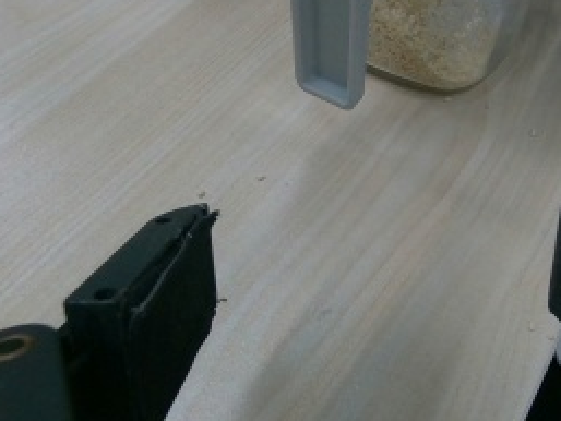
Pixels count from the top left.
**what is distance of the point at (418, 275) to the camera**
approximately 5.3 inches

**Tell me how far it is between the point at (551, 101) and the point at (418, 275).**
approximately 3.5 inches

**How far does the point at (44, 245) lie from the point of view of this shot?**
approximately 6.1 inches

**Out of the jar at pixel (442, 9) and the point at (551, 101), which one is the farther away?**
the point at (551, 101)

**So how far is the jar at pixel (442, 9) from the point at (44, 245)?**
approximately 5.6 inches

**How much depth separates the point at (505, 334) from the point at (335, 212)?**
approximately 1.0 inches

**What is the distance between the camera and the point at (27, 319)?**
approximately 5.7 inches

